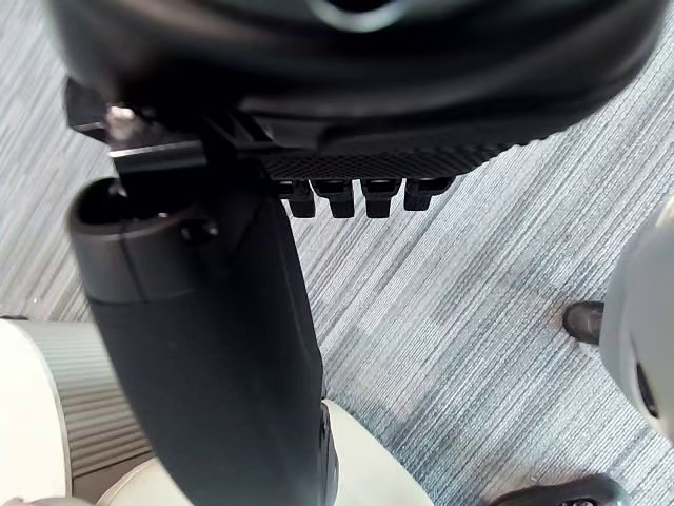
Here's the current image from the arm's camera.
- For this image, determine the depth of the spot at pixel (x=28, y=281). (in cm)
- 115.2 centimeters or so.
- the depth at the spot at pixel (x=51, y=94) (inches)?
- Around 54.4 inches.
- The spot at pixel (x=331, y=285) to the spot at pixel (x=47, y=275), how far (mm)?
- Somewhere around 1101 millimeters.
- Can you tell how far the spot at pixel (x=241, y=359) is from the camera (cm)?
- Roughly 5.4 centimeters from the viewpoint.
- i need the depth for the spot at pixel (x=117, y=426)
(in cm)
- Its depth is about 60.4 centimeters.
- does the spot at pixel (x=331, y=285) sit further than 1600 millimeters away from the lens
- No
